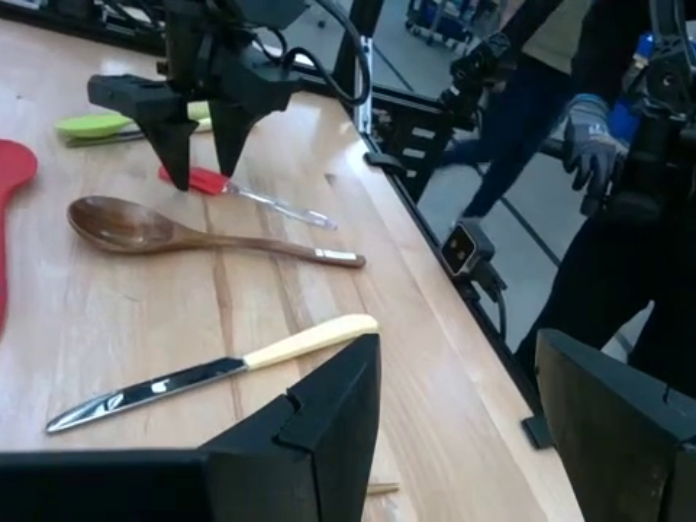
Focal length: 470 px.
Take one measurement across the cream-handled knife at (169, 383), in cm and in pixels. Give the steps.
True size: about 20.9 cm
Endpoints: (51, 421), (375, 319)
Apparent size = sqrt((375 - 51)^2 + (421 - 319)^2) = 340 px
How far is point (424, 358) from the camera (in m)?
0.38
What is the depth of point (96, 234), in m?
0.33
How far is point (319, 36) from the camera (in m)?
3.67
